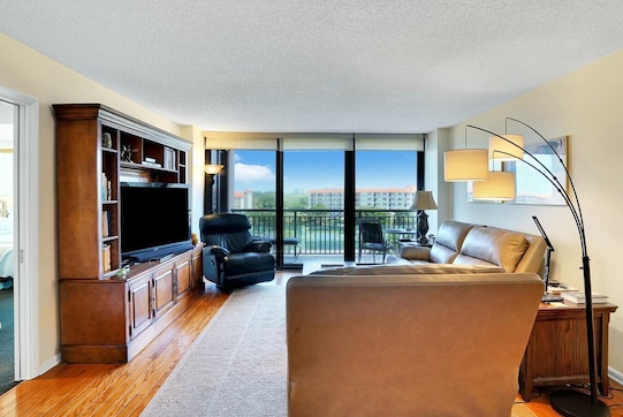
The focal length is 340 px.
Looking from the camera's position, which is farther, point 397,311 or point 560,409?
point 560,409

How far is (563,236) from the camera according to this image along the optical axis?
2.86 meters

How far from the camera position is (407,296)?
157cm

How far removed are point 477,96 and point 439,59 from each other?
1.22 m

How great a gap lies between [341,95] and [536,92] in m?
1.93

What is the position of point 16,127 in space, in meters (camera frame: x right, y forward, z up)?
(-2.12, 2.55, 0.59)

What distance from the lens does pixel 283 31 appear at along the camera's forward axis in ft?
7.17

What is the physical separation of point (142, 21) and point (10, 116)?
2.31m

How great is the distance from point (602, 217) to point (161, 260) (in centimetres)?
391

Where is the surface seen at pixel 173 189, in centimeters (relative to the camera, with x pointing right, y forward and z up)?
(-163, 411, 23)

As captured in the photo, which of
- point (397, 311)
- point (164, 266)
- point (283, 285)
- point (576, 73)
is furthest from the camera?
point (283, 285)

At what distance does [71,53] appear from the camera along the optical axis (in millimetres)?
2621

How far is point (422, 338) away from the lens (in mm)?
1633

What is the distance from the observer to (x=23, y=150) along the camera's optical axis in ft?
8.35

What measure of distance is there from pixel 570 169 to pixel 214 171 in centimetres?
470

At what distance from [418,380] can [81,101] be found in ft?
11.2

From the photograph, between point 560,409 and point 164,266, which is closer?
point 560,409

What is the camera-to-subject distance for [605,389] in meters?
2.19

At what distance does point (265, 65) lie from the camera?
276 centimetres

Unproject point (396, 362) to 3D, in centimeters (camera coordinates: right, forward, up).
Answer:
(43, 168, -76)

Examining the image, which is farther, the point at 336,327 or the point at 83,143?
the point at 83,143

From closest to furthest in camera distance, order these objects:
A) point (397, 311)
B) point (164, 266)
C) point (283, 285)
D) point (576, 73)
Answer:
point (397, 311)
point (576, 73)
point (164, 266)
point (283, 285)

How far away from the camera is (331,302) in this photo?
61.5 inches
